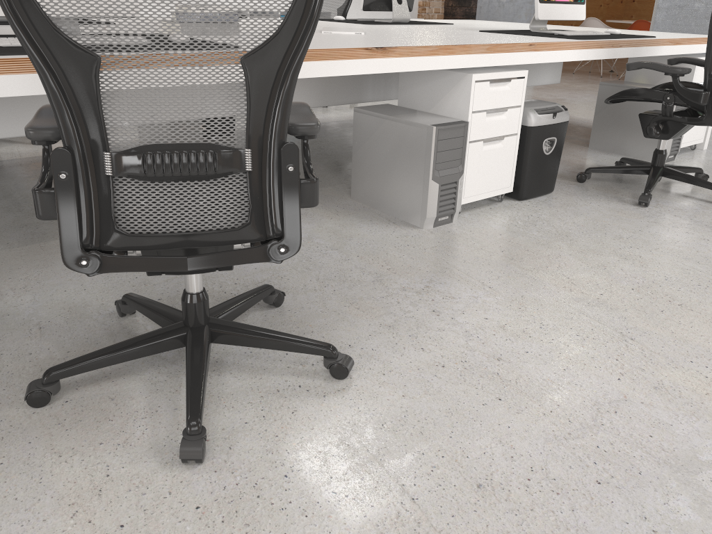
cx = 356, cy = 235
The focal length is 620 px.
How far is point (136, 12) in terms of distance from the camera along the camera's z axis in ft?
3.65

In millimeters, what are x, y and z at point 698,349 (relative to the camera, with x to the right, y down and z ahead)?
(1014, 336, 1823)

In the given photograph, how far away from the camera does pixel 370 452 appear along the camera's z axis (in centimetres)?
137

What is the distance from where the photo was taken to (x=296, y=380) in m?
1.61

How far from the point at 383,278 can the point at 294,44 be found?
113cm

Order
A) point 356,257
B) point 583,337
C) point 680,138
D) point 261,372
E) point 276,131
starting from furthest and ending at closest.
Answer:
point 680,138 > point 356,257 > point 583,337 > point 261,372 > point 276,131

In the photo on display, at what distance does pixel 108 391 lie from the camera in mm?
1542

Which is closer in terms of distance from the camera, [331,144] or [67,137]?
[67,137]

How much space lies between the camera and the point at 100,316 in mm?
1890

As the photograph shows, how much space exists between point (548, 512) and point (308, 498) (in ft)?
1.57

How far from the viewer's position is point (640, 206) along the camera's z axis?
3.11 meters

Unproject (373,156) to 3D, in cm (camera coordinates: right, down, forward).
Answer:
(8, -37, 287)

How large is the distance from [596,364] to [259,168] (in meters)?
1.10

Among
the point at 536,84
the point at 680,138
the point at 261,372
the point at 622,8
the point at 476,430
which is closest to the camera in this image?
the point at 476,430

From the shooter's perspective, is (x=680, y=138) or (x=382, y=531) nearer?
(x=382, y=531)

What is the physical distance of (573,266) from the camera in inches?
93.2

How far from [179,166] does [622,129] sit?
3.66m

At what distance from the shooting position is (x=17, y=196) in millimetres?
2936

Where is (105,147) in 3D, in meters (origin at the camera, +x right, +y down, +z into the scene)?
(-0.49, -0.17, 1.19)

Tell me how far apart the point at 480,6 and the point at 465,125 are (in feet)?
21.6

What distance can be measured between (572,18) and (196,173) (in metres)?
3.18

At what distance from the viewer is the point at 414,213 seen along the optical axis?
2724 millimetres

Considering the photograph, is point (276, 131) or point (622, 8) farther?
point (622, 8)
